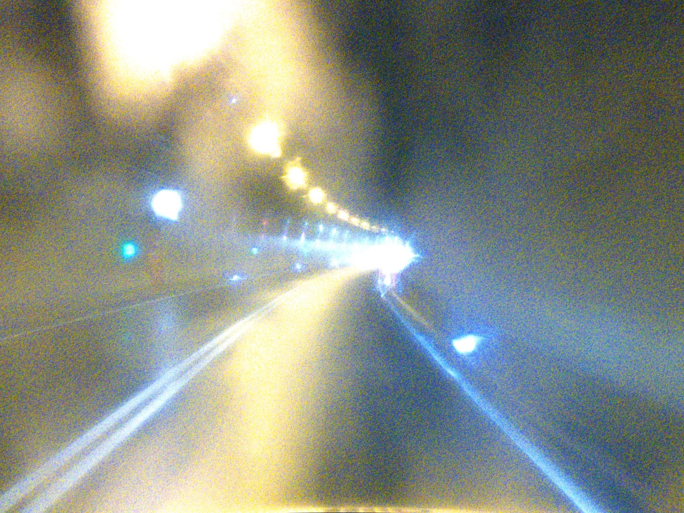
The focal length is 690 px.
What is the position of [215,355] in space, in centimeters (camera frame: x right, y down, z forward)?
(-181, 136, 989)

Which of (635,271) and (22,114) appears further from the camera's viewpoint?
(22,114)

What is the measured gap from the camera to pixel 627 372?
24.5ft

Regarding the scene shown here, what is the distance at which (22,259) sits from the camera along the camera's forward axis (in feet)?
50.4

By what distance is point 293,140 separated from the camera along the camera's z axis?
75.9 ft

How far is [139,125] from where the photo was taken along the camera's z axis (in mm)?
19947

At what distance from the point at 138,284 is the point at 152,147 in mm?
4501

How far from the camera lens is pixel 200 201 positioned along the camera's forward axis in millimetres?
32700

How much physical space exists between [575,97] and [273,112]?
35.0 feet

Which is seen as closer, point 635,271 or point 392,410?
point 392,410

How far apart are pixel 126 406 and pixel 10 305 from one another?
969 cm

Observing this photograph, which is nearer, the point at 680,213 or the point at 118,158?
the point at 680,213

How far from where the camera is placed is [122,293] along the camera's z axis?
21372mm

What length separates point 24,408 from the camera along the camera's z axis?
20.6 ft

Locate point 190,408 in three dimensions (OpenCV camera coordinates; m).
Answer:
(-1.46, 1.39, 6.63)

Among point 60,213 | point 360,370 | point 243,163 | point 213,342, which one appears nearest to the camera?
point 360,370

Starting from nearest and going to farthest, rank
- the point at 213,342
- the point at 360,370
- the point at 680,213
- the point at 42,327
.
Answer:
the point at 680,213 < the point at 360,370 < the point at 213,342 < the point at 42,327

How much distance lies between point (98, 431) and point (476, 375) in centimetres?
482

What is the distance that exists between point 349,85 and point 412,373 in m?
8.20

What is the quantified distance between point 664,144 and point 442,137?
12.1 metres

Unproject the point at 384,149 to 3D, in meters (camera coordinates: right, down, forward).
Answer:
(1.54, -3.72, 25.18)

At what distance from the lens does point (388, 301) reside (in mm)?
22334

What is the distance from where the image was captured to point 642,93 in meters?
7.30
